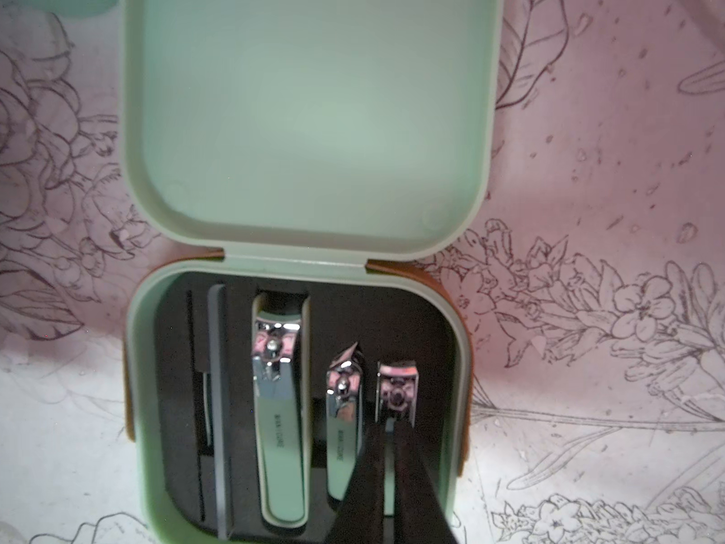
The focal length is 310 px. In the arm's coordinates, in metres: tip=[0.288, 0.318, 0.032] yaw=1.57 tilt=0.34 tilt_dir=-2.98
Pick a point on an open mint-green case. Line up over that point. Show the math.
Open mint-green case: at (146, 379)
Where the gripper would land: (389, 439)
Offset right in the image: about -0.084 m
Offset up in the image: about 0.012 m
Image right, in the arm's axes = (cos(yaw), sin(yaw)) = (cos(1.57), sin(1.57)) = (0.001, 1.000)
Image up, in the arm's axes = (-sin(yaw), cos(yaw)) = (-1.000, 0.001)
Move = offset right * image right + offset up * image up = -0.084 * (0.001, 1.000) + 0.012 * (-1.000, 0.001) = (-0.012, -0.084) m
Goal = tip + move = (0.288, 0.318) + (-0.012, -0.084) = (0.276, 0.234) m
Length of the move = sqrt((-0.012)^2 + (-0.084)^2) = 0.085 m
Already lined up (within 0.02 m)? 0.085 >= 0.02, so no
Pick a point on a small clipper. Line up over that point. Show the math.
Small clipper: at (396, 385)
Where the gripper would land: (389, 439)
Offset right in the image: about 0.002 m
Offset up in the image: about 0.014 m
Image right, in the arm's axes = (cos(yaw), sin(yaw)) = (cos(1.57), sin(1.57)) = (0.001, 1.000)
Image up, in the arm's axes = (-sin(yaw), cos(yaw)) = (-1.000, 0.001)
Move = offset right * image right + offset up * image up = 0.002 * (0.001, 1.000) + 0.014 * (-1.000, 0.001) = (-0.014, 0.002) m
Goal = tip + move = (0.288, 0.318) + (-0.014, 0.002) = (0.274, 0.320) m
Length of the move = sqrt((-0.014)^2 + 0.002^2) = 0.014 m
Already lined up (within 0.02 m)? 0.014 < 0.02, so yes
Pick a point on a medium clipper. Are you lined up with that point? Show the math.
Medium clipper: at (342, 414)
Where the gripper would land: (389, 439)
Offset right in the image: about -0.016 m
Offset up in the image: about 0.003 m
Image right, in the arm's axes = (cos(yaw), sin(yaw)) = (cos(1.57), sin(1.57)) = (0.001, 1.000)
Image up, in the arm's axes = (-sin(yaw), cos(yaw)) = (-1.000, 0.001)
Move = offset right * image right + offset up * image up = -0.016 * (0.001, 1.000) + 0.003 * (-1.000, 0.001) = (-0.003, -0.016) m
Goal = tip + move = (0.288, 0.318) + (-0.003, -0.016) = (0.285, 0.302) m
Length of the move = sqrt((-0.003)^2 + (-0.016)^2) = 0.016 m
Lined up (within 0.02 m)? 0.016 < 0.02, so yes
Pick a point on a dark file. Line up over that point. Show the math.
Dark file: at (219, 400)
Where the gripper would land: (389, 439)
Offset right in the image: about -0.060 m
Offset up in the image: about 0.006 m
Image right, in the arm's axes = (cos(yaw), sin(yaw)) = (cos(1.57), sin(1.57)) = (0.001, 1.000)
Image up, in the arm's axes = (-sin(yaw), cos(yaw)) = (-1.000, 0.001)
Move = offset right * image right + offset up * image up = -0.060 * (0.001, 1.000) + 0.006 * (-1.000, 0.001) = (-0.006, -0.060) m
Goal = tip + move = (0.288, 0.318) + (-0.006, -0.060) = (0.282, 0.258) m
Length of the move = sqrt((-0.006)^2 + (-0.060)^2) = 0.060 m
Already lined up (within 0.02 m)? 0.060 >= 0.02, so no
